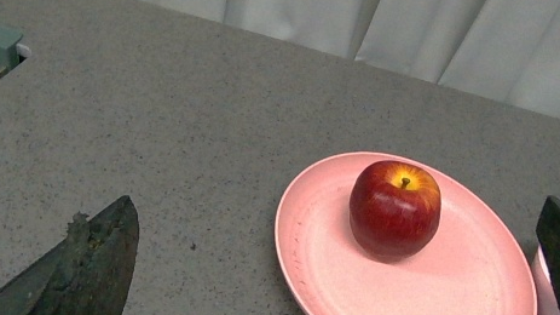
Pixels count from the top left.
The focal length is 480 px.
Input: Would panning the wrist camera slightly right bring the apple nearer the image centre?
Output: yes
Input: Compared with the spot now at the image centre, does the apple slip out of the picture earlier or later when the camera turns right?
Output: later
